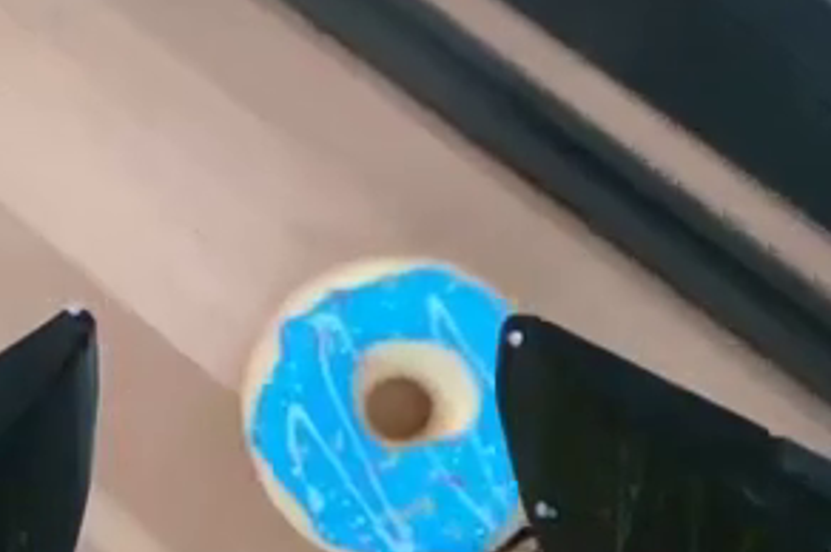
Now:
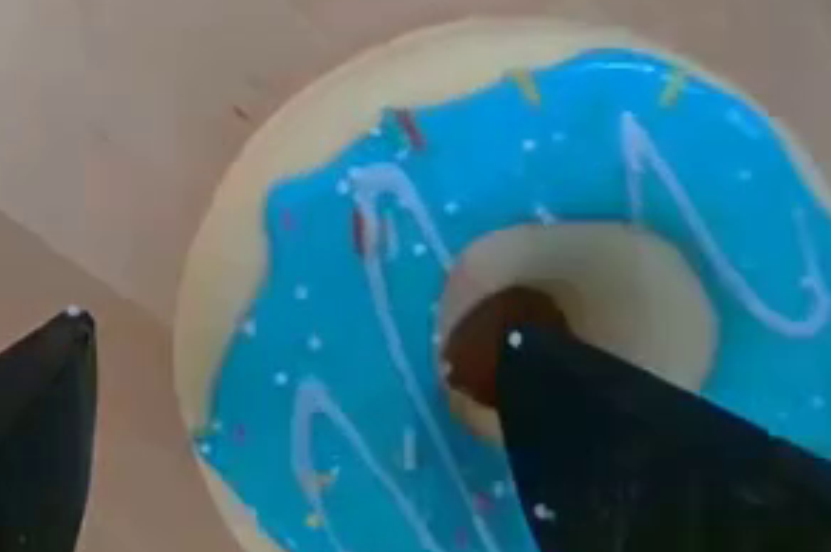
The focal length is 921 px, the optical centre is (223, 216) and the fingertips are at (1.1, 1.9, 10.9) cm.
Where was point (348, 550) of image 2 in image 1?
[312, 486]
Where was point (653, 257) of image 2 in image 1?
[446, 358]
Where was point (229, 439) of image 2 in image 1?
[261, 433]
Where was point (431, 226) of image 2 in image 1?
[349, 340]
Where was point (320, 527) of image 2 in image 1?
[299, 475]
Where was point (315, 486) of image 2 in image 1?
[297, 454]
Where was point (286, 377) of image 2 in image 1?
[285, 403]
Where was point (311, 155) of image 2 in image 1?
[299, 308]
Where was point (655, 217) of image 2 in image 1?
[445, 340]
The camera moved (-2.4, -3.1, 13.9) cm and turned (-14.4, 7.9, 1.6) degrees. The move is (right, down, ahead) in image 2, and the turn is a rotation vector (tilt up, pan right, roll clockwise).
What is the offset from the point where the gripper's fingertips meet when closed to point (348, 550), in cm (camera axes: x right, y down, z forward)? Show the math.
Same point in image 1: (312, 486)
Lens distortion: small
With the camera's turn undone = (312, 486) rotated by (14.4, -7.9, -1.6) degrees = (187, 246)
Disparity in y = 246 - 550 = -304 px
Pixels from centre = 246 - 216 = 30 px
Depth = (focal length * move down - pixels from centre * move ahead) / disparity = (921 * (-3.1) - 30 * 13.9) / (-304) = (-2855.1 - 417) / (-304) = -3272.1 / (-304) = 10.8 cm
Right of the camera = (x - centre x) * depth / focal length = (348 - 223) * 10.8 / 921 = 1.5 cm
Down from the camera = (y - centre y) * depth / focal length = (550 - 216) * 10.8 / 921 = 3.9 cm
From the fingertips = (right, down, depth) - fingertips = (1.5, 3.9, 10.8) - (1.1, 1.9, 10.9) = (0.4, 2.0, -0.1) cm
If I closed now, would that point be between the fingertips? no
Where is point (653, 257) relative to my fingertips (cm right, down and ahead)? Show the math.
Same point in image 1: (446, 358)
Lens distortion: small
With the camera's turn undone = (446, 358) rotated by (14.4, -7.9, -1.6) degrees = (314, 120)
Disparity in x = 314 - 653 = -339 px
Pixels from centre = 314 - 223 = 91 px
Depth = (focal length * move right - pixels from centre * move ahead) / disparity = (921 * (-2.4) - 91 * 13.9) / (-339) = (-2210.4 - 1264.9) / (-339) = -3475.3 / (-339) = 10.3 cm
Right of the camera = (x - centre x) * depth / focal length = (653 - 223) * 10.3 / 921 = 4.8 cm
Down from the camera = (y - centre y) * depth / focal length = (257 - 216) * 10.3 / 921 = 0.5 cm
From the fingertips = (right, down, depth) - fingertips = (4.8, 0.5, 10.3) - (1.1, 1.9, 10.9) = (3.7, -1.4, -0.6) cm
If I closed now, would that point be between the fingertips? maybe
